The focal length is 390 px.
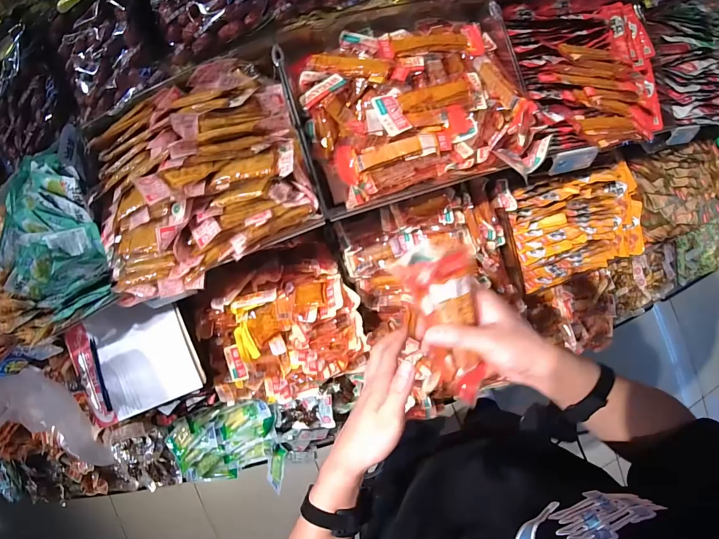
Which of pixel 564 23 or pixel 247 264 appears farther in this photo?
pixel 247 264

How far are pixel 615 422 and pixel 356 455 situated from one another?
0.873ft

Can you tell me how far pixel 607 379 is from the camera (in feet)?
1.069

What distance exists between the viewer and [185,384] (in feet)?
1.934

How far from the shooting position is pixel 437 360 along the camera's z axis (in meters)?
0.376

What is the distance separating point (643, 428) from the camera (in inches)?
11.74

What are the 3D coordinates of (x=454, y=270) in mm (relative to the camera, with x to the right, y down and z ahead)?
(83, 0, 334)

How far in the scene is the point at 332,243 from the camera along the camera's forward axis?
0.644m

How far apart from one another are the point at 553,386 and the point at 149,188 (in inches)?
18.92

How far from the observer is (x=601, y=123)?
1.491 feet

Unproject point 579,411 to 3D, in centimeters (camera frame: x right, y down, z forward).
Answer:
(22.2, 14.9, 33.7)

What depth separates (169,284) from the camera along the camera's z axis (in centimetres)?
44.1

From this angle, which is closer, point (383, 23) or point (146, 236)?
point (146, 236)

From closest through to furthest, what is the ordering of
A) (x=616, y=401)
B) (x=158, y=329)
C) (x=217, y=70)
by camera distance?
(x=616, y=401) → (x=217, y=70) → (x=158, y=329)

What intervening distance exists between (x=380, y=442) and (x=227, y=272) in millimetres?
421

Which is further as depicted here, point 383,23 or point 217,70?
point 383,23

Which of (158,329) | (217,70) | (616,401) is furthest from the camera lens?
(158,329)

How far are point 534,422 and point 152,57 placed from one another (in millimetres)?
646

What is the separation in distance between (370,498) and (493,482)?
14.0 cm

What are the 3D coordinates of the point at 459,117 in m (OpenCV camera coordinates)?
(0.129, -0.206, 0.484)

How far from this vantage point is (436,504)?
0.331m

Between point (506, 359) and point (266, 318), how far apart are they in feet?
1.359

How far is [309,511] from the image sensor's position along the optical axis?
34.4 centimetres
